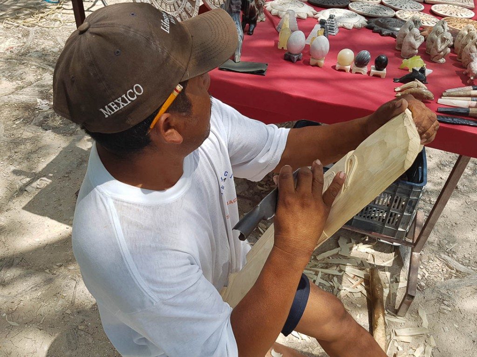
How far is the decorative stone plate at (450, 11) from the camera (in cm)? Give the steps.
Edge pixels: (431, 9), (474, 12)
Real size ≈ 30.6 cm
Size in the image = √((474 − 431)² + (12 − 9)²) = 43 px
Focal length ≈ 390 px
Distance from the camera = focal length × real size ÷ size in the image = 390 × 30.6 ÷ 43 = 277.5 cm
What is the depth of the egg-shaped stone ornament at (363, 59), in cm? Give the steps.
Edge pixels: (362, 50), (362, 67)
Real size ≈ 9.6 cm
Size in the image = 67 − 50 = 17 px
Distance from the camera = focal length × real size ÷ size in the image = 390 × 9.6 ÷ 17 = 220.2 cm
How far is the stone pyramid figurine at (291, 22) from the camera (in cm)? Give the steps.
Edge pixels: (291, 10), (291, 32)
Real size ≈ 14.4 cm
Size in the image = 32 − 10 = 22 px
Distance from the camera = focal length × real size ÷ size in the image = 390 × 14.4 ÷ 22 = 255.3 cm
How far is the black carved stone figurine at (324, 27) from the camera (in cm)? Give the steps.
Edge pixels: (324, 19), (327, 37)
Real size ≈ 11.8 cm
Size in the image = √((327 − 324)² + (37 − 19)²) = 18 px
Distance from the camera = focal length × real size ÷ size in the image = 390 × 11.8 ÷ 18 = 255.7 cm
